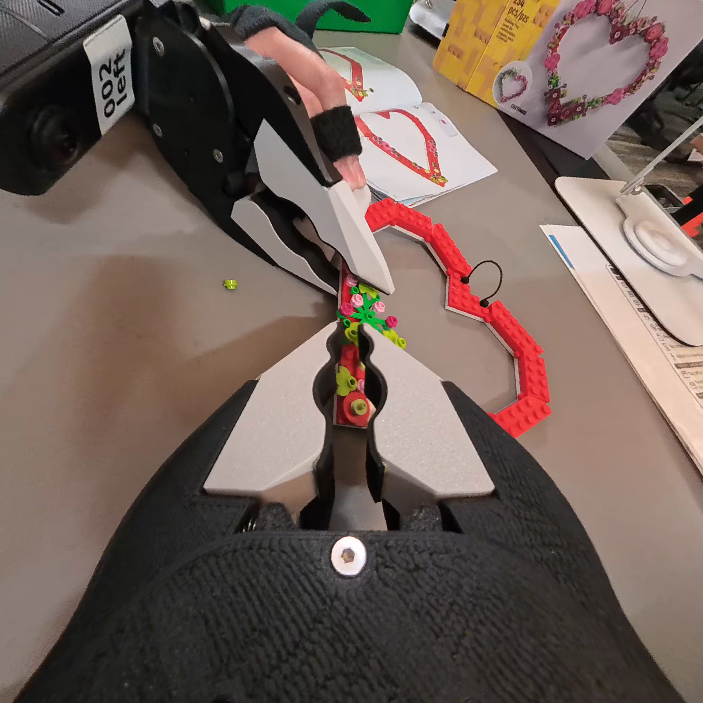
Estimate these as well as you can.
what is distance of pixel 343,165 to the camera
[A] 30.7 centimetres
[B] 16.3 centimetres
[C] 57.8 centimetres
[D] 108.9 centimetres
B
